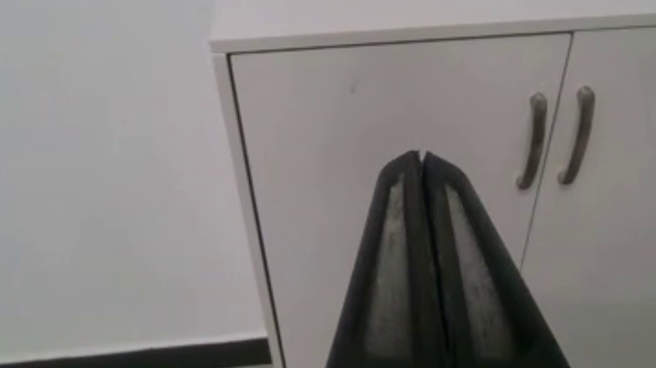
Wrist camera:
- For this image, determine the depth of pixel [210, 306]. Reply in plain English.
- It's roughly 1.017 m from the lens.
- Depth of pixel [277, 295] from the viewer? Reply in plain English.
- The depth is 0.582 m.
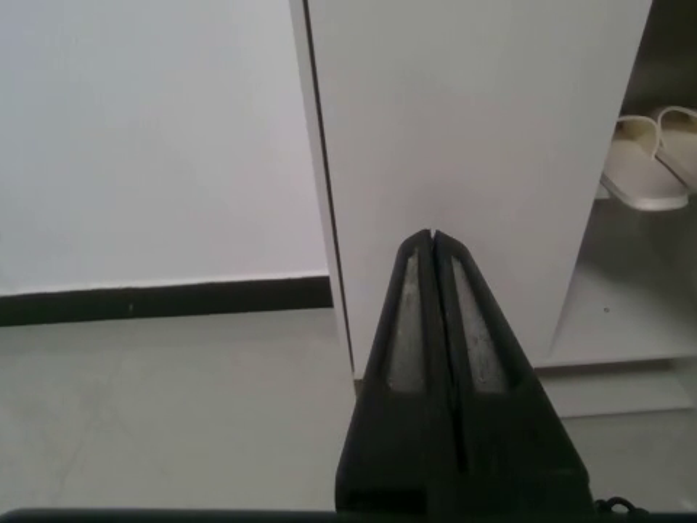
- For this image, determine the depth of pixel [401, 95]. Reply in plain English.
- It's roughly 0.376 m from the lens.
- Depth of pixel [516, 164] from the viewer? Reply in plain English.
- The depth is 0.416 m.
